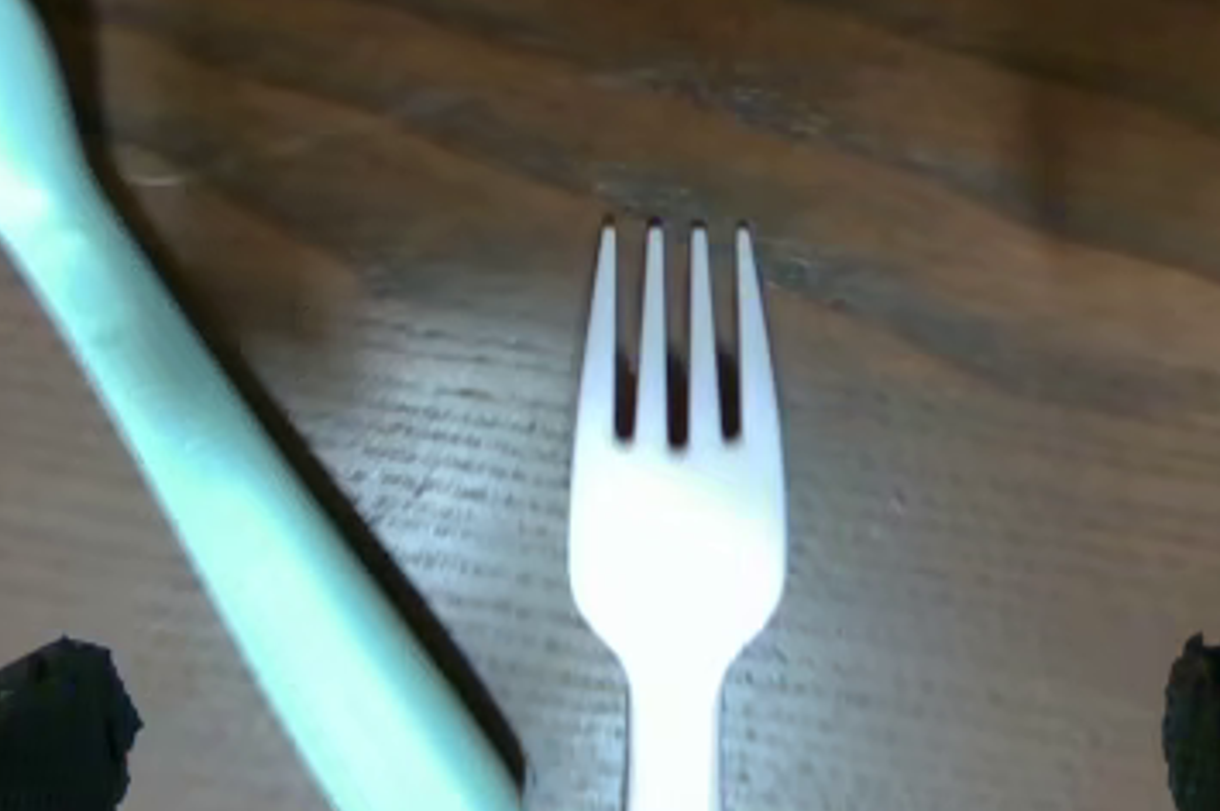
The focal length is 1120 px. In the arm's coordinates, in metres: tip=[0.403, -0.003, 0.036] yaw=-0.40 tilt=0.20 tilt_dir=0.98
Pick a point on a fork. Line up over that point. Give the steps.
Fork: pixel (675, 496)
Where the gripper would land: (614, 517)
Gap right in the picture: about 0.007 m
Gap up in the picture: about 0.003 m
Picture right, in the arm's axes = (cos(yaw), sin(yaw)) = (cos(-0.40), sin(-0.40)) = (0.921, -0.389)
Picture up, in the arm's axes = (-sin(yaw), cos(yaw)) = (0.389, 0.921)
Move = gap right * picture right + gap up * picture up = 0.007 * (0.921, -0.389) + 0.003 * (0.389, 0.921) = (0.008, 0.000) m
New position = tip + move = (0.403, -0.003) + (0.008, 0.000) = (0.411, -0.003) m
Distance to move = sqrt(0.008^2 + 0.000^2) = 0.008 m
Lined up already (within 0.02 m)? 0.008 < 0.02, so yes
